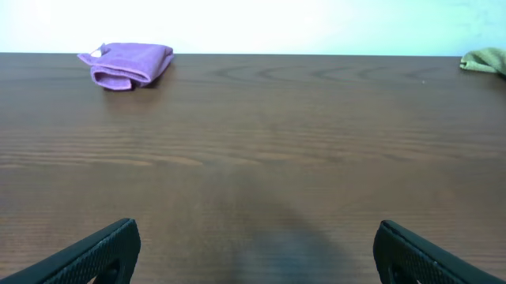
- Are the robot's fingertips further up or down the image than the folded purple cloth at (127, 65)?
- down
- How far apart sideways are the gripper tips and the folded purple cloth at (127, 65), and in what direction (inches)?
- 8.6 in left
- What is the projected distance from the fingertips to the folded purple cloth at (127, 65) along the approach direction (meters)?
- 0.377 m
